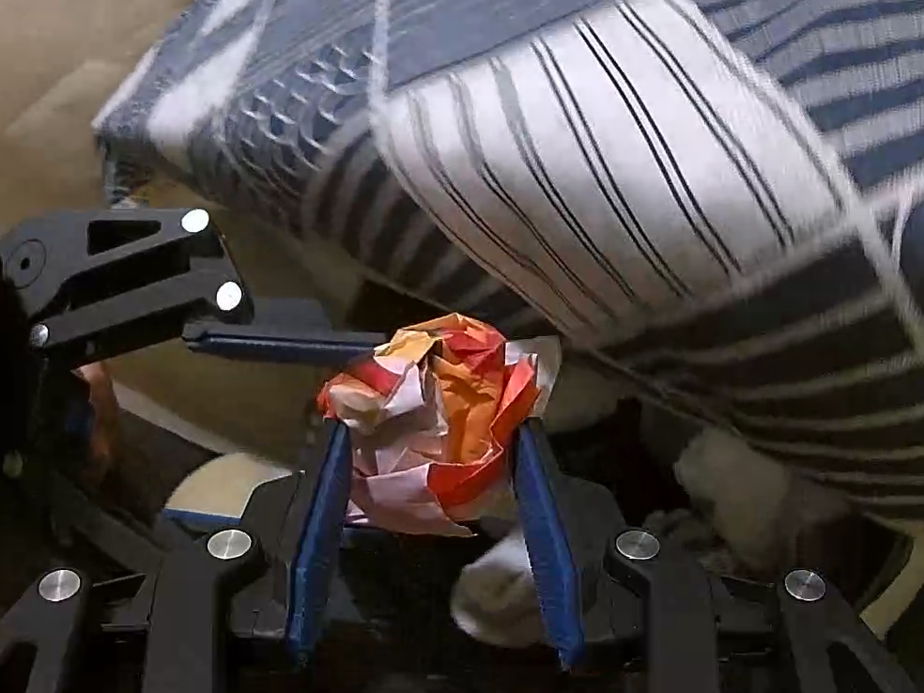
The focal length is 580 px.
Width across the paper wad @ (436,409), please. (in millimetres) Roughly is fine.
42 millimetres

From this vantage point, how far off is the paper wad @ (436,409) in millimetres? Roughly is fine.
118 millimetres

